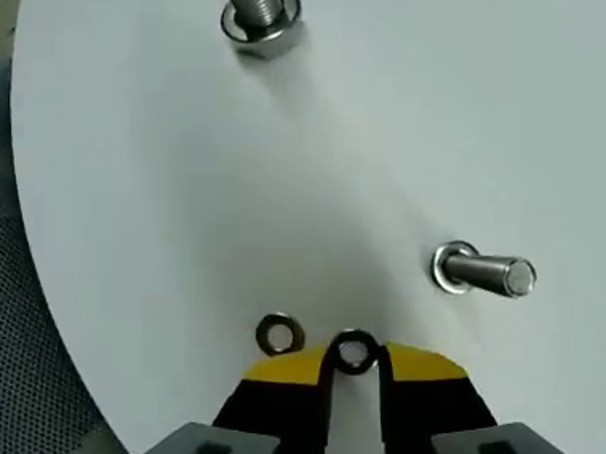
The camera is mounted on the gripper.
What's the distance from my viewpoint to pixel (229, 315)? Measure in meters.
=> Estimated at 0.135 m.
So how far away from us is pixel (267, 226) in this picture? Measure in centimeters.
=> 13.5 cm or so.
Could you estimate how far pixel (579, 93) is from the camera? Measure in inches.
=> Estimated at 4.6 in.
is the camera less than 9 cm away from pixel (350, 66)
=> no
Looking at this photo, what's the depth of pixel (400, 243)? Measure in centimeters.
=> Roughly 12.7 cm from the viewpoint.
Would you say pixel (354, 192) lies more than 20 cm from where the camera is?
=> no
